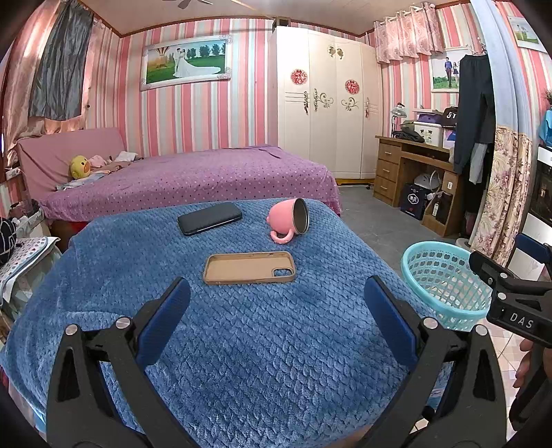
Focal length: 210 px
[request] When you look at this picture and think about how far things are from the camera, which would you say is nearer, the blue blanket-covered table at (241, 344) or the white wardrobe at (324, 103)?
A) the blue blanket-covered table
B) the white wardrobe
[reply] A
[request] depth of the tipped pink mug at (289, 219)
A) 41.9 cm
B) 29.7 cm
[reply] A
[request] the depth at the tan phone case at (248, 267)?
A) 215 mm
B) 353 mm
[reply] B
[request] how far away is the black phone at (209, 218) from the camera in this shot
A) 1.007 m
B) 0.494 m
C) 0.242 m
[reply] B
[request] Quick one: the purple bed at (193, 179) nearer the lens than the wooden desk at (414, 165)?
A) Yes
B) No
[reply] A
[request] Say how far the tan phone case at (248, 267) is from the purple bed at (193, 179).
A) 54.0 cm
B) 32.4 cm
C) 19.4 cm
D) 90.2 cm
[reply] D
